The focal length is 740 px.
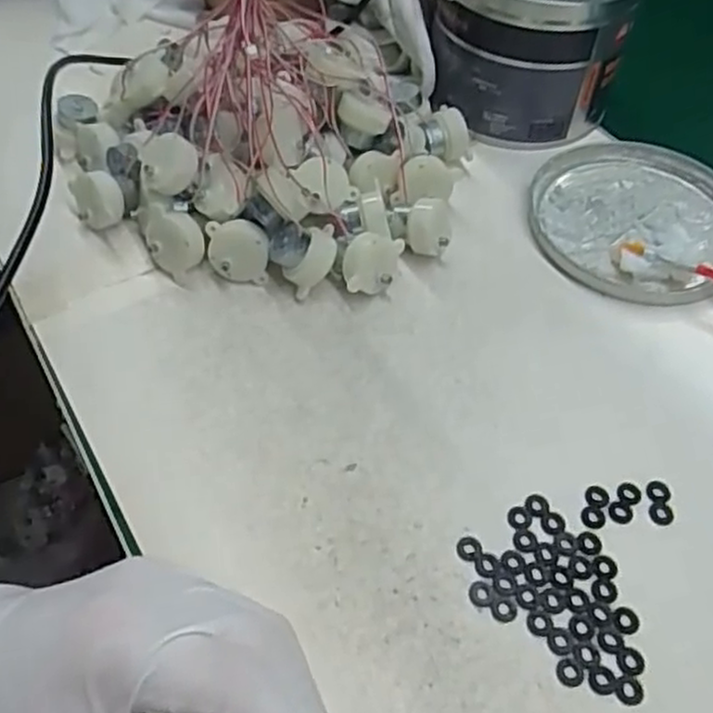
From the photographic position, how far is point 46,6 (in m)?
0.58

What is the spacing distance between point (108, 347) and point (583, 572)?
0.25m

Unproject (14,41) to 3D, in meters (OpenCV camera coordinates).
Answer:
(-0.259, -0.238, 0.553)

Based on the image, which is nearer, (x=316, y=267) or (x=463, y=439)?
(x=463, y=439)

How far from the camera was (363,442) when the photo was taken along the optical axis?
1.159ft

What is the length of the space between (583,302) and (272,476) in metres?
0.20

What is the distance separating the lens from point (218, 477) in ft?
1.13

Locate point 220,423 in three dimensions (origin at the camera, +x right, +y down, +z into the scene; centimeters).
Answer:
(-6.5, 3.2, 36.1)

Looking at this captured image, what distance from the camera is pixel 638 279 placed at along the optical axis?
40.9cm

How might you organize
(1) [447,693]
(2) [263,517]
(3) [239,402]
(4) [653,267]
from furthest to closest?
(4) [653,267] > (3) [239,402] > (2) [263,517] > (1) [447,693]

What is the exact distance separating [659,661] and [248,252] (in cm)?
26.6

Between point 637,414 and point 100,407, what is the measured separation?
262mm

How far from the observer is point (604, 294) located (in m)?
0.41

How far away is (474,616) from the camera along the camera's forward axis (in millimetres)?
308

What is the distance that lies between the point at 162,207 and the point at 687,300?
0.29 m

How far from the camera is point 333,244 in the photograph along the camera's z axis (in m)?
0.40

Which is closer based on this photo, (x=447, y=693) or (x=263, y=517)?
(x=447, y=693)

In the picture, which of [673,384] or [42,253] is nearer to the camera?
[673,384]

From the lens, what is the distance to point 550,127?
47.5cm

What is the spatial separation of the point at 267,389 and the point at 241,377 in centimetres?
1.5

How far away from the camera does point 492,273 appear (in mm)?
416

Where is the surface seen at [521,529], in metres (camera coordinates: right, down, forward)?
(0.072, 0.075, 0.328)

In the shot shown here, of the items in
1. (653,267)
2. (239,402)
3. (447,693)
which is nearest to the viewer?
(447,693)
